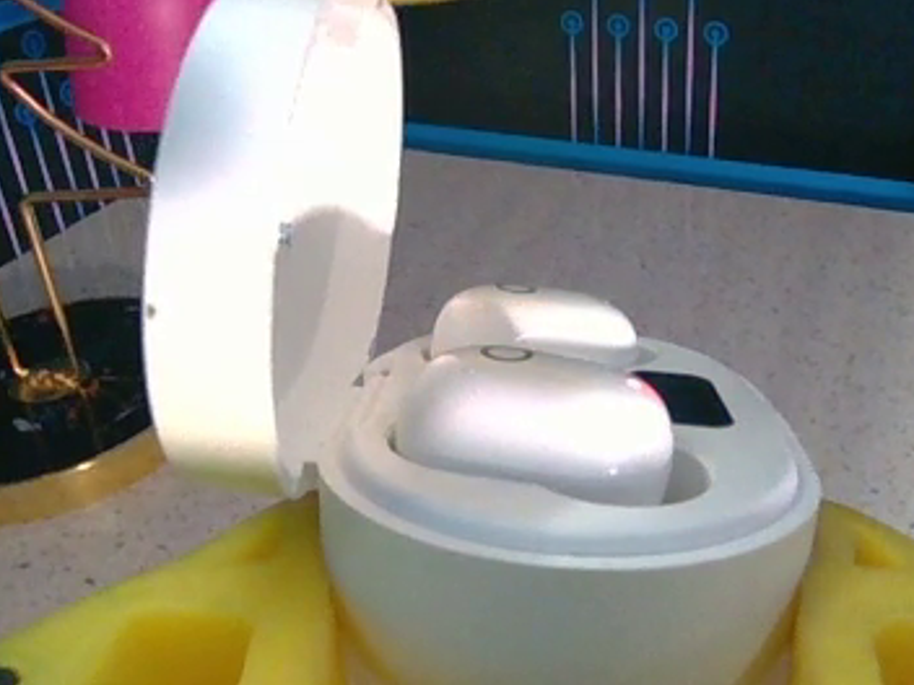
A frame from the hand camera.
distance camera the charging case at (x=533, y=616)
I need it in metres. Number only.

0.063

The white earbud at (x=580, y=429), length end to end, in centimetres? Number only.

2.0

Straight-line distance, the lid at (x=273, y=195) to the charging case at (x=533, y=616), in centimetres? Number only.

3.0

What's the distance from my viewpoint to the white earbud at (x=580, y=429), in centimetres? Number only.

7.0

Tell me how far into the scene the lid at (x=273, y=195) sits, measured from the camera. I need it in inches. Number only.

2.4

